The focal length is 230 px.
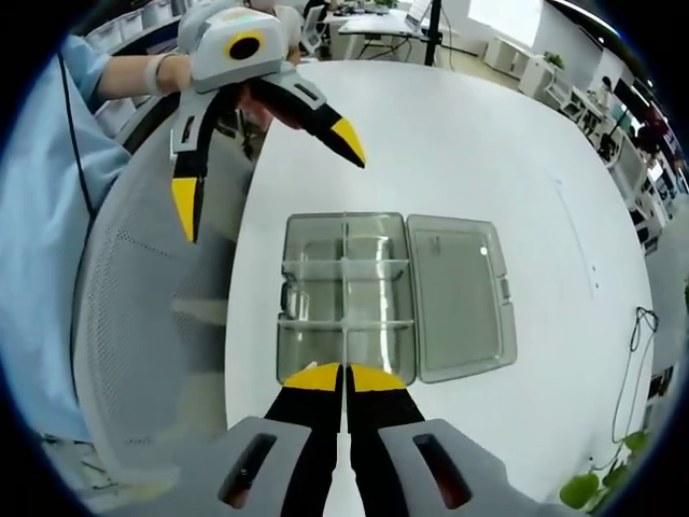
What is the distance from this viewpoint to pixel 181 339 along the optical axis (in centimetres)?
21.5

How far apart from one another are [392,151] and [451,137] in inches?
5.13

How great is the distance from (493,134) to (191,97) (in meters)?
0.507

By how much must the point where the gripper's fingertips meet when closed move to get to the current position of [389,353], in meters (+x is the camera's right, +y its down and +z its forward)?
(0.040, 0.028, 0.087)

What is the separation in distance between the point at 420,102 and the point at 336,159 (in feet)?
0.862

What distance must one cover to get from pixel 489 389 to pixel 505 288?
0.116m

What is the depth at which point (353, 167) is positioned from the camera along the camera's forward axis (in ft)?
0.991

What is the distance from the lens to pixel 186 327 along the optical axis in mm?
227

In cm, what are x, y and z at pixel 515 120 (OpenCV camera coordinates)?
(44.1, -37.3, 37.6)

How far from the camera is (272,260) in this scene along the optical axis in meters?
0.256

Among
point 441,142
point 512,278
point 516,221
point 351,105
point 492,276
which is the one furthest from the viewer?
point 351,105

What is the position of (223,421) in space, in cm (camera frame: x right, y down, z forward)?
(-15.7, 20.4, 21.2)

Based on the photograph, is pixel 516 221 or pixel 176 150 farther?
pixel 516 221

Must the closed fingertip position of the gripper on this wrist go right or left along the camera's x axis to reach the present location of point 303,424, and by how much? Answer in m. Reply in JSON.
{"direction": "left", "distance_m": 0.017}

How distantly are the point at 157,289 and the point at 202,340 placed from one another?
90mm

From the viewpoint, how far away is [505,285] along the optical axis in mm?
202

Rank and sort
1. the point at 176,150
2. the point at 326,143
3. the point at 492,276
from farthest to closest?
1. the point at 492,276
2. the point at 326,143
3. the point at 176,150

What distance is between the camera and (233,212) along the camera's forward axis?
29.7 centimetres

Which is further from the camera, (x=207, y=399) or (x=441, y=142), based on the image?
(x=441, y=142)

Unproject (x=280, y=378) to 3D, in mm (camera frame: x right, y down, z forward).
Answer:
(-53, 94, 165)

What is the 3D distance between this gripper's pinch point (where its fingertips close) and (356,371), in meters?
0.027

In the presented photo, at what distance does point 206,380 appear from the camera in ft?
0.745

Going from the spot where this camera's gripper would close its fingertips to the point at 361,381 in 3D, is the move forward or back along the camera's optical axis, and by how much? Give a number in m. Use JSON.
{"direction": "back", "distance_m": 0.036}

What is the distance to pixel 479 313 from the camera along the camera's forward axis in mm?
199

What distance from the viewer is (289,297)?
0.198 meters

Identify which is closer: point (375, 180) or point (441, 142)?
point (375, 180)

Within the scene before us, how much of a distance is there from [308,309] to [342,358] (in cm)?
6.1
